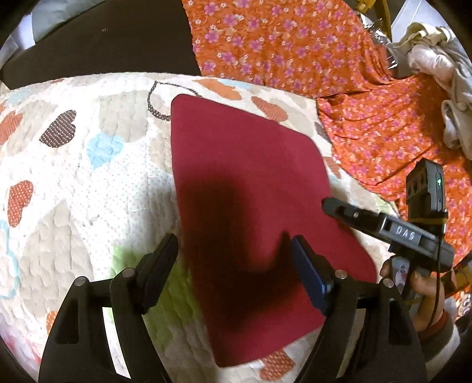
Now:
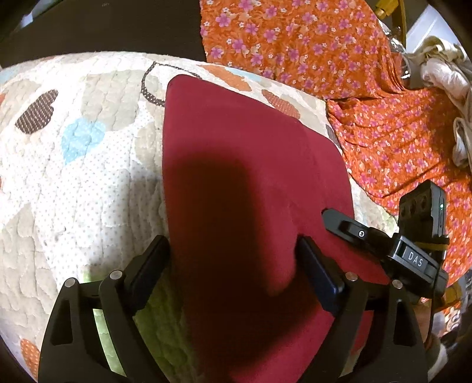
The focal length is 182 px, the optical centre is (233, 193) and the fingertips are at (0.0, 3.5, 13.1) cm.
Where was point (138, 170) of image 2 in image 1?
[153, 170]
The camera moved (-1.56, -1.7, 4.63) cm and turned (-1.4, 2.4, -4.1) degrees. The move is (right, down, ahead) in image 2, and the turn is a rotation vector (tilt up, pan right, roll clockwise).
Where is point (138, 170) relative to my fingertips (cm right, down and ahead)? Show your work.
Match in image 1: (153, 170)
Lens distortion: noticeable, but triangulation still works here
Corrected for the turn = (153, 170) rotated by (1.4, -2.4, 4.1) degrees = (145, 159)
Disparity in y = 159 - 170 = -11 px
Pixels from centre = 159 - 193 = -34 px
Depth = (focal length * move down - pixels from centre * move ahead) / disparity = (182 * (-1.7) - (-34) * 4.63) / (-11) = (-309.4 - (-157.42)) / (-11) = -151.98 / (-11) = 13.8 cm
Right of the camera ~ -8.0 cm
Down from the camera ~ -1.9 cm
From the fingertips = (right, down, depth) - fingertips = (-8.0, -1.9, 13.8) - (0.0, 3.5, 13.1) = (-8.0, -5.4, 0.7) cm
Between the fingers? no
